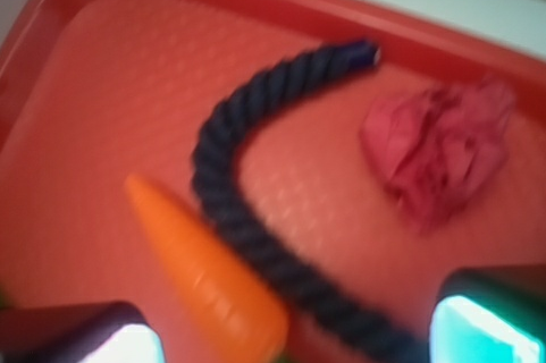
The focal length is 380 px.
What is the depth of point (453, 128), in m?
0.114
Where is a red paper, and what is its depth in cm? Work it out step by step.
Location: (437, 148)
Opposite edges: (384, 186), (502, 83)
Span in pixels = √((502 - 384)² + (186 - 83)²) = 157 px
True span ≈ 5.0 cm
Distance from the camera = focal length · true span / span in pixels = 380 · 5.0 / 157 = 12.1 cm
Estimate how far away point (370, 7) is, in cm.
15.4
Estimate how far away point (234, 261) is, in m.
0.140
